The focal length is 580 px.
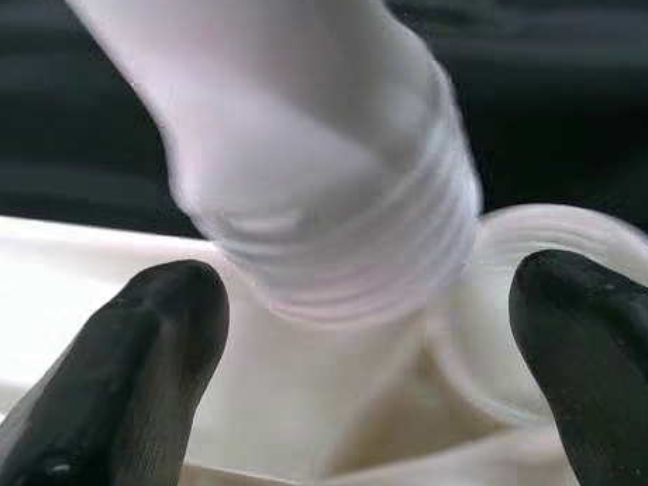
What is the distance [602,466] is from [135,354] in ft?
0.200

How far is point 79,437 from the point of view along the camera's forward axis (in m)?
0.057

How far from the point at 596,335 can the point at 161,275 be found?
0.064m

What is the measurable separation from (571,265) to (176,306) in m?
0.061

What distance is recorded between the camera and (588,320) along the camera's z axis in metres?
0.078

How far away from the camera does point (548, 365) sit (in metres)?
0.089

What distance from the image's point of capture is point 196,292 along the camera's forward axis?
0.296 ft

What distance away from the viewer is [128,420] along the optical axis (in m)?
0.061

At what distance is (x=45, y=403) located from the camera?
61mm

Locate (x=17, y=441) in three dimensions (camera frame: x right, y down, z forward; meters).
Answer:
(-0.031, 0.020, 0.058)

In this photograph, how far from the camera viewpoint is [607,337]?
2.87 inches

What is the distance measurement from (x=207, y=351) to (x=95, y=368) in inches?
1.19

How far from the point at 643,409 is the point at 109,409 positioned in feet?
0.197

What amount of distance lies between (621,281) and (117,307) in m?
0.070

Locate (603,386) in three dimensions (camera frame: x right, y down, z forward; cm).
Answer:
(3.6, 1.9, 7.4)

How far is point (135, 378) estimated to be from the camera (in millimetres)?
64

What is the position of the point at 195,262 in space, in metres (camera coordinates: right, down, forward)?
(-0.021, 0.003, 0.094)

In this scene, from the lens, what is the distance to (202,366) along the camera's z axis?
0.091 m
